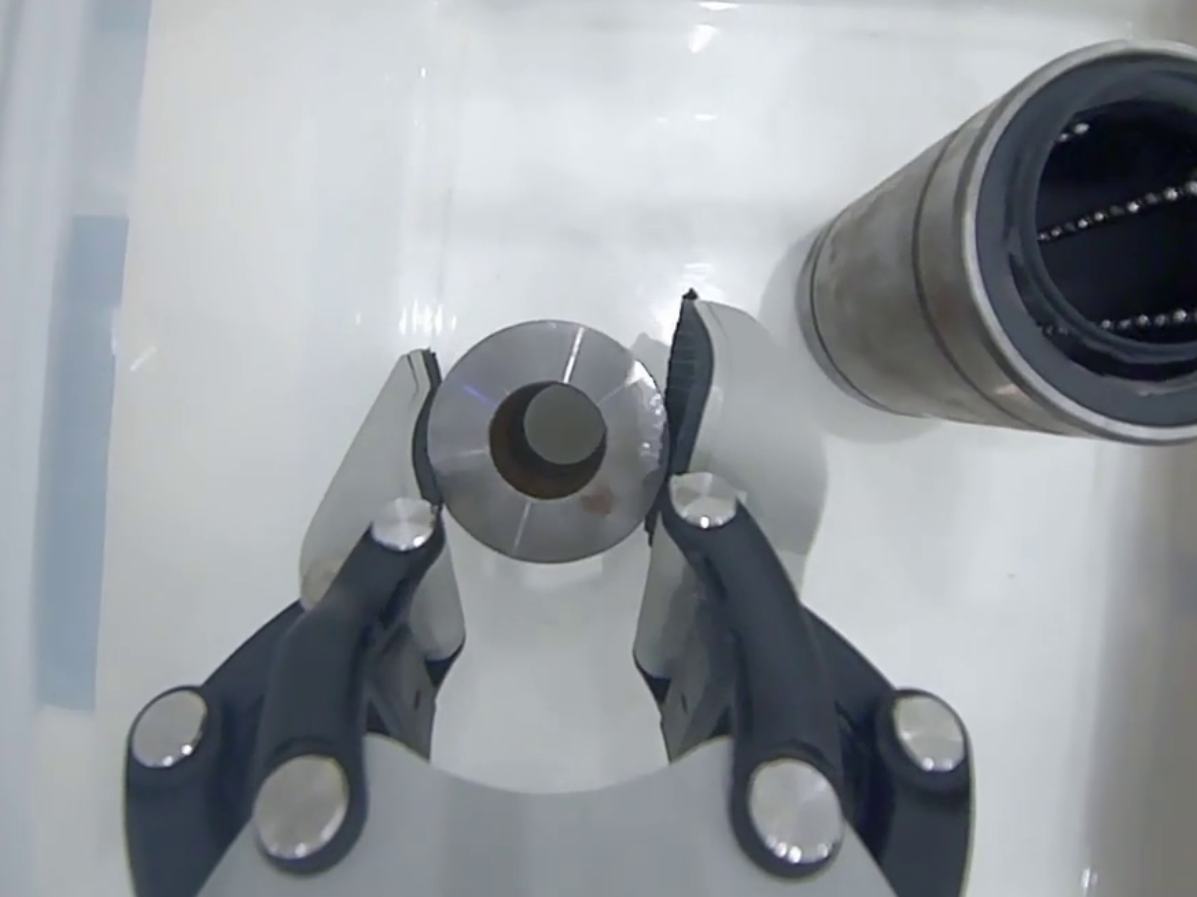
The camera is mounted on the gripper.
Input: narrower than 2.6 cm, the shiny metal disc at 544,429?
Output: No
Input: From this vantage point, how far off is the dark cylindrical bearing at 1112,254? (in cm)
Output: I'd say 9.2 cm.
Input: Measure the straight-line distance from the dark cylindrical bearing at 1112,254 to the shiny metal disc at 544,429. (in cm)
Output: Straight line: 8.9 cm.
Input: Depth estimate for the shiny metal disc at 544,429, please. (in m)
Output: Roughly 0.099 m.
